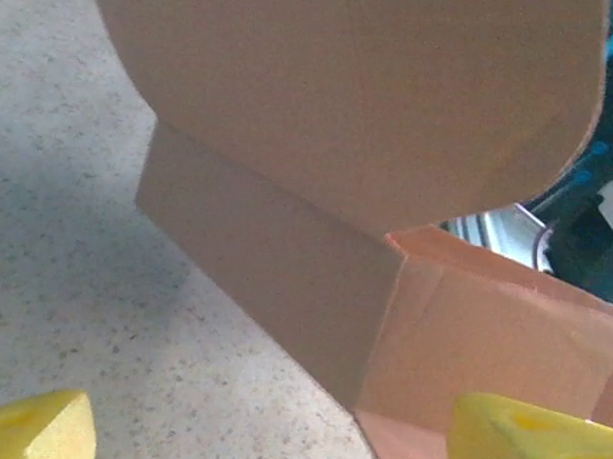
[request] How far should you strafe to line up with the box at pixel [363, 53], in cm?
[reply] Right by 1.6 cm.
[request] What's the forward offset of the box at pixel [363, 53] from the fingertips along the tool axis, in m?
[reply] 0.035 m.
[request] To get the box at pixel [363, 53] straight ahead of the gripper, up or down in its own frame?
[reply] Up.
